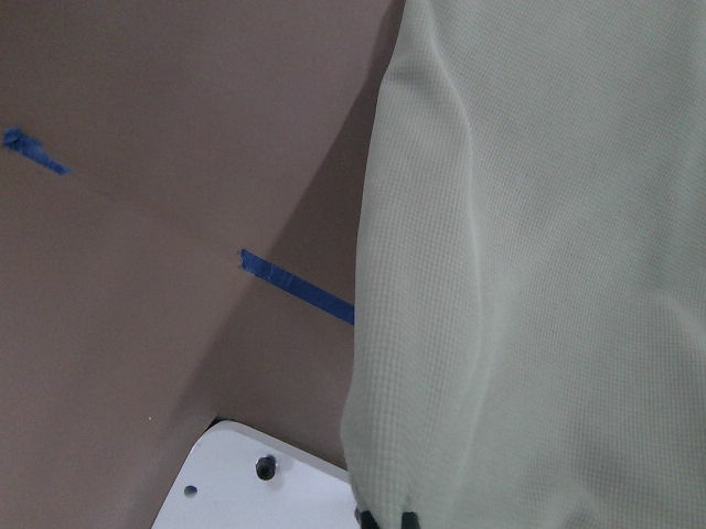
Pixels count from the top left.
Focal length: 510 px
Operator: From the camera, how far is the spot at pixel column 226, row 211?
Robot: 278 mm from the camera.
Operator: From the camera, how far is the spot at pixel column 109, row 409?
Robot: 281 mm from the camera.
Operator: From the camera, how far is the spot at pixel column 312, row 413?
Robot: 288 mm from the camera.
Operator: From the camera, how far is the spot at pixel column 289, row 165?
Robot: 278 mm from the camera.
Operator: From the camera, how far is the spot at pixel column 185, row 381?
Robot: 282 mm from the camera.
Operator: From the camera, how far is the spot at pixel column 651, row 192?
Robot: 285 mm from the camera.
